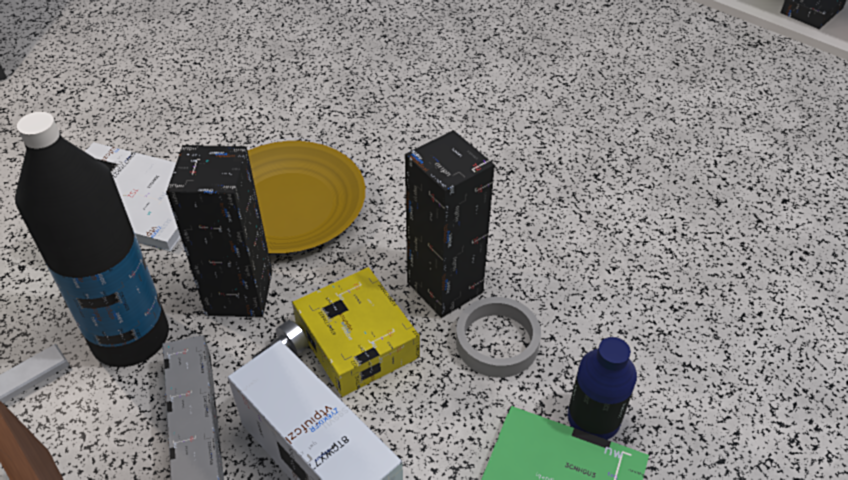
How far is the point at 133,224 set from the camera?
1030 millimetres

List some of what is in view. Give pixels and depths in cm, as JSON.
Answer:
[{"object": "box", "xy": [356, 331], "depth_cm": 89.1}]

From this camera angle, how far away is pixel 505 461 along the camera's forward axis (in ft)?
2.688

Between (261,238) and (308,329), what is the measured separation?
12.1cm

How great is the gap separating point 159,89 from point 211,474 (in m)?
0.672

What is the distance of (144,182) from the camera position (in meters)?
1.081

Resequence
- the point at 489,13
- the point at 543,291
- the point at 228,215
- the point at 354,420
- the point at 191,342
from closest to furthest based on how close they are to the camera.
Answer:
1. the point at 354,420
2. the point at 228,215
3. the point at 191,342
4. the point at 543,291
5. the point at 489,13

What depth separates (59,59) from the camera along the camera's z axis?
1293mm

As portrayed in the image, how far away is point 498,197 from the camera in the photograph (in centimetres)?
109.1

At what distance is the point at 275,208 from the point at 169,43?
43.0 cm

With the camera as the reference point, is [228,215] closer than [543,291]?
Yes

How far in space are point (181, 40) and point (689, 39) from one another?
0.819 m

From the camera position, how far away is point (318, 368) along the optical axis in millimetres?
911

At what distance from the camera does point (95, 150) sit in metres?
1.123

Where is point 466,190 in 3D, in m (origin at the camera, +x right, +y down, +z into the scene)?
(0.042, -0.049, 0.826)

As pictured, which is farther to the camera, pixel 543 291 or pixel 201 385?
pixel 543 291

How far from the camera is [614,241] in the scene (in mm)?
1039

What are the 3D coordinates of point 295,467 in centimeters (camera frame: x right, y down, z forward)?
(-12.1, 21.4, 77.8)
